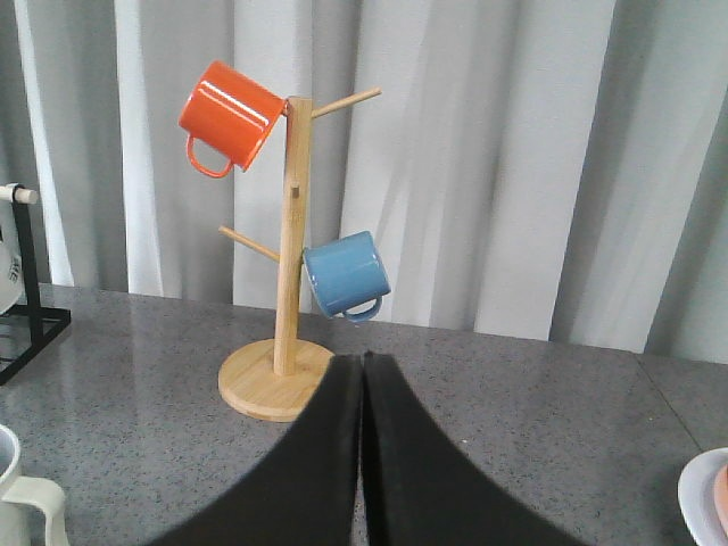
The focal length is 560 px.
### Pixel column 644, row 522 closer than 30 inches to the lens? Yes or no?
yes

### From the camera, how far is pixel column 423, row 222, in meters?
roughly 0.674 meters

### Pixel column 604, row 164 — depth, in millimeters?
roughly 648 millimeters

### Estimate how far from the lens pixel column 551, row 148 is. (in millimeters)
roughly 618 millimeters

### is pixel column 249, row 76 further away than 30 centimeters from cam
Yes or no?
yes

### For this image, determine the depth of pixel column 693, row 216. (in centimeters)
roughly 67.5 centimeters

